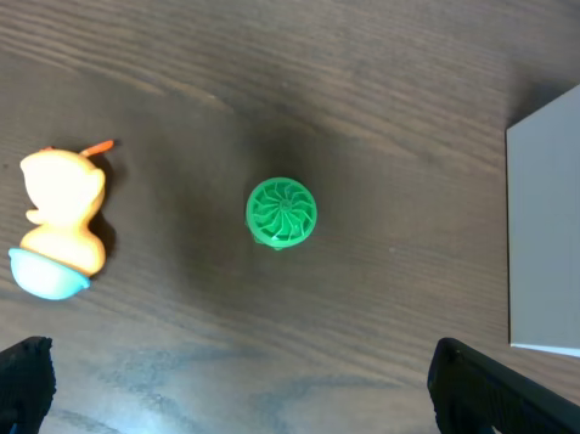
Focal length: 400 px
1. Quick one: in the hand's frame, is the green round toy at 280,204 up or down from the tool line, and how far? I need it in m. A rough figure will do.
Go 0.04 m down.
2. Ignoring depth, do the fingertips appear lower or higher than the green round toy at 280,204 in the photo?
In the photo, the fingertips appear lower than the green round toy at 280,204.
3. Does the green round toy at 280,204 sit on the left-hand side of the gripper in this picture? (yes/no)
No
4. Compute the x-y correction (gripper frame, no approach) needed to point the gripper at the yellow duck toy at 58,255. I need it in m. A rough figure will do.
Move the gripper 0.11 m left and 0.06 m down.
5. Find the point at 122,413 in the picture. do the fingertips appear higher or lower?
In the picture, the fingertips appear higher than the point at 122,413.
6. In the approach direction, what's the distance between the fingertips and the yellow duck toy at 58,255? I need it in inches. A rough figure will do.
The yellow duck toy at 58,255: 6 in.
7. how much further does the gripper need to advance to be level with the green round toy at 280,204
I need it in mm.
I'd say 190 mm.
